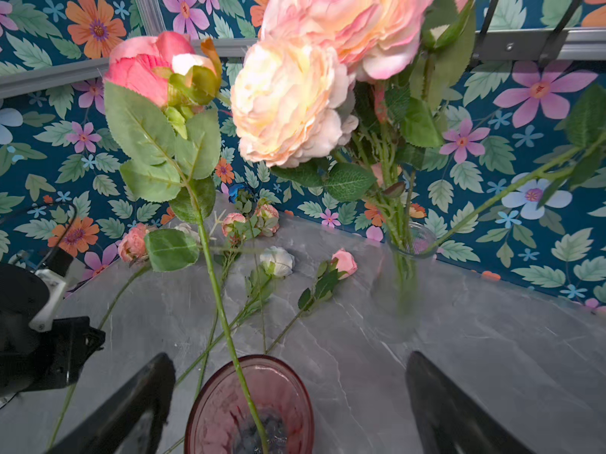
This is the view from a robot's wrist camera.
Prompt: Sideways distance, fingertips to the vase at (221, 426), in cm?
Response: 5.2 to the left

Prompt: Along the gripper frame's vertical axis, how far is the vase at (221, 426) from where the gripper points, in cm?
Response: 14.9 down

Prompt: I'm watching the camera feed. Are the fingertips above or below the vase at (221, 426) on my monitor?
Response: above

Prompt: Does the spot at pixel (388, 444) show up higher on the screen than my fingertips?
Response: no

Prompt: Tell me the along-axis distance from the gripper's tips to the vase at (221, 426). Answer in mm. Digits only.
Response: 55

